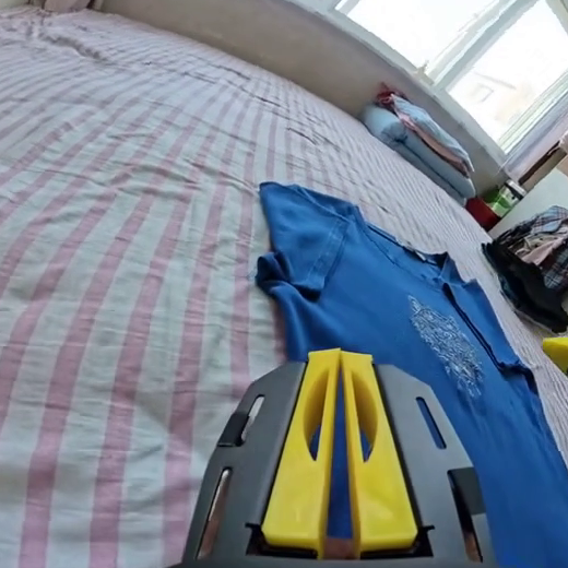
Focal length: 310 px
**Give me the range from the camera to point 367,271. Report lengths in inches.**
~30.9 in

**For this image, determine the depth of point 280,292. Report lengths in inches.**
~21.5 in

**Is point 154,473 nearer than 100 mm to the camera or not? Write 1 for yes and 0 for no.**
0

